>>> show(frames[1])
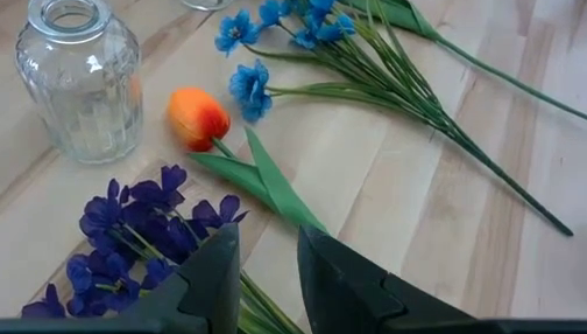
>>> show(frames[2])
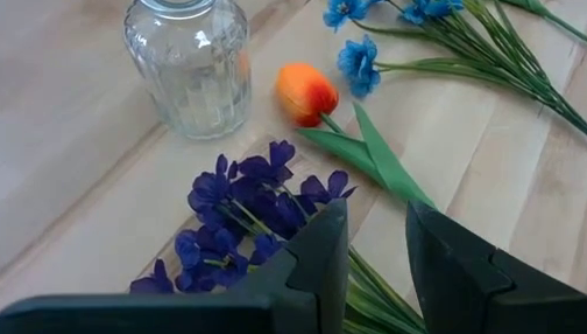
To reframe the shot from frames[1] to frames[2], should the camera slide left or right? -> left
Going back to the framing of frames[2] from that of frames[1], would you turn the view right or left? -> left
